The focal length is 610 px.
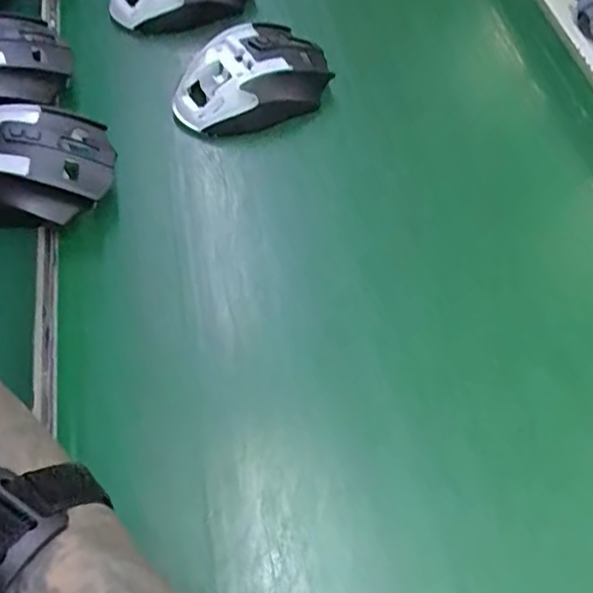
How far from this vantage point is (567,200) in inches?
16.11

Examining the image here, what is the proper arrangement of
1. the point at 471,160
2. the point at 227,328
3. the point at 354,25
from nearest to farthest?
the point at 227,328
the point at 471,160
the point at 354,25

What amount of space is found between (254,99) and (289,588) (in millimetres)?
298

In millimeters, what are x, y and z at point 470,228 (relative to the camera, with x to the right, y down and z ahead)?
(116, -45, 403)

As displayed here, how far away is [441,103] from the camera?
45.1 centimetres

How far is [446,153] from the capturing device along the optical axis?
1.410 feet

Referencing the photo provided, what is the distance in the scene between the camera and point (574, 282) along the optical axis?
0.38m

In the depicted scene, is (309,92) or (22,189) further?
(309,92)

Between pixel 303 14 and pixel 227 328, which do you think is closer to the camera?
pixel 227 328

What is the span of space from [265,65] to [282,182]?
8.6 cm

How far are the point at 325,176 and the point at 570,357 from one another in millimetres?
191

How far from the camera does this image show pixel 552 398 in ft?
1.11

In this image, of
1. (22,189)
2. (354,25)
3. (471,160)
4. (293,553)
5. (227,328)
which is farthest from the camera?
(354,25)

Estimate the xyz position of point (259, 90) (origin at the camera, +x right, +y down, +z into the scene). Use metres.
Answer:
(-0.025, -0.140, 0.411)

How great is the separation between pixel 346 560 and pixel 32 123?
0.981ft

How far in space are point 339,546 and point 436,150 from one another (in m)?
0.28

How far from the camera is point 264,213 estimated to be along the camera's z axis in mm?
396

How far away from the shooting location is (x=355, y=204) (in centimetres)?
40.6

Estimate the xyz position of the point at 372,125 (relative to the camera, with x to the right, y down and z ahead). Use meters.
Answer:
(0.054, -0.122, 0.432)

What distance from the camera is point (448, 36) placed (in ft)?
1.58

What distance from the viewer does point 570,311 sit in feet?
1.21

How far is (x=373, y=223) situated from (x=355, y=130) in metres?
0.07

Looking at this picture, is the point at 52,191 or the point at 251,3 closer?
the point at 52,191
